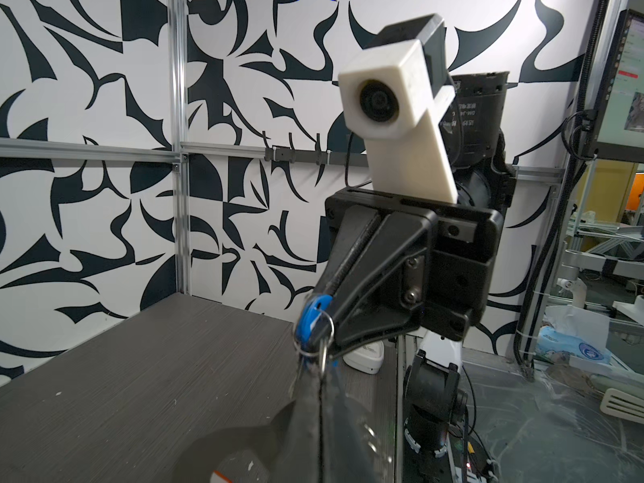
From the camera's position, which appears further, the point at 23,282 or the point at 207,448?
the point at 23,282

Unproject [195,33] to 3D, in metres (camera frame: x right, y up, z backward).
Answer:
(-0.373, 0.574, -0.767)

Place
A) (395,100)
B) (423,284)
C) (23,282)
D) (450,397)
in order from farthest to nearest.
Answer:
(23,282)
(450,397)
(423,284)
(395,100)

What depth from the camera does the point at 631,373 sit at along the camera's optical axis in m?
0.57

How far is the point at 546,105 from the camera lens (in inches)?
22.93

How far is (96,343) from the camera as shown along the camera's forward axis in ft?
2.10

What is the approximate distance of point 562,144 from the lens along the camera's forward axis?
0.59 m

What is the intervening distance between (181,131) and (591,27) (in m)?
1.03

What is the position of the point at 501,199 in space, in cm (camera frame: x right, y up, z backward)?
(15.1, 3.3, -22.8)

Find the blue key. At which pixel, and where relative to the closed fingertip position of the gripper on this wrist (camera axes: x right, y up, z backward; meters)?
[311, 318], offset (-0.002, 0.017, -0.019)

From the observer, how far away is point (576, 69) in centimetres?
55.6

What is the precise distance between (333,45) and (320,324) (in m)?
0.75

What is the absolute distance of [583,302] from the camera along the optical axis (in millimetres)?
980

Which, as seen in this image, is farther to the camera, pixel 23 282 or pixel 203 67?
pixel 203 67

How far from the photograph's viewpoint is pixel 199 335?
2.284ft

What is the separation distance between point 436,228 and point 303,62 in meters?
0.71

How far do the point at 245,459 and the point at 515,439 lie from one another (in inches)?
18.22

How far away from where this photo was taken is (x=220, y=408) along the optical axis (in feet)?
1.65
